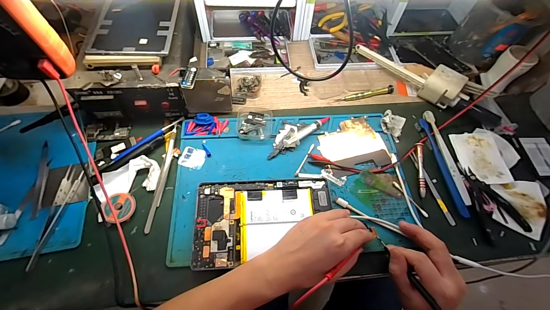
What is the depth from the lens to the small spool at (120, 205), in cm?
38.3
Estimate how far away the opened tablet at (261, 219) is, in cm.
38.9
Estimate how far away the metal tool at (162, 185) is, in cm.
41.7
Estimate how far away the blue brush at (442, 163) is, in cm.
45.2
